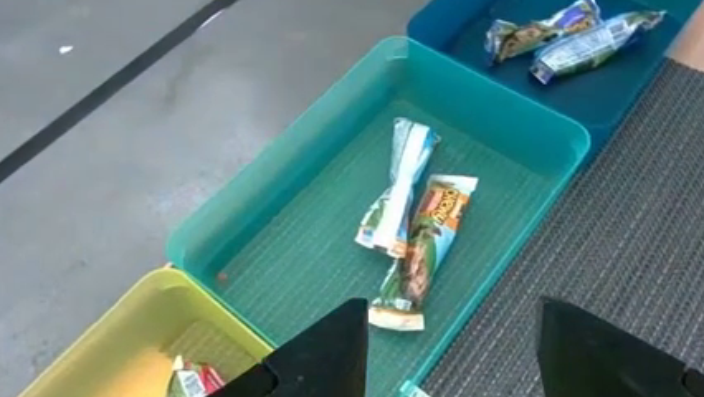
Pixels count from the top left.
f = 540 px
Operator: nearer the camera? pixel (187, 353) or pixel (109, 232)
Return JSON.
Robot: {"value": "pixel (187, 353)"}
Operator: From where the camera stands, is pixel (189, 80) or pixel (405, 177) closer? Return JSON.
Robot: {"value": "pixel (405, 177)"}
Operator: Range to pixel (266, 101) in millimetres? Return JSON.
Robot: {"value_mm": 1649}
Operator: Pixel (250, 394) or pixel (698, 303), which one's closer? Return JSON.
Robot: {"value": "pixel (250, 394)"}
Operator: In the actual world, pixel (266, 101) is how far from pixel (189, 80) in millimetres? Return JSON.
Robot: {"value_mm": 279}
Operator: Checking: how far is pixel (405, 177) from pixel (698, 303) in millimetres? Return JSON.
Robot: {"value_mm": 233}
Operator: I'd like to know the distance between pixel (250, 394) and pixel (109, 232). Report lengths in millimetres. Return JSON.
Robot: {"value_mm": 1505}
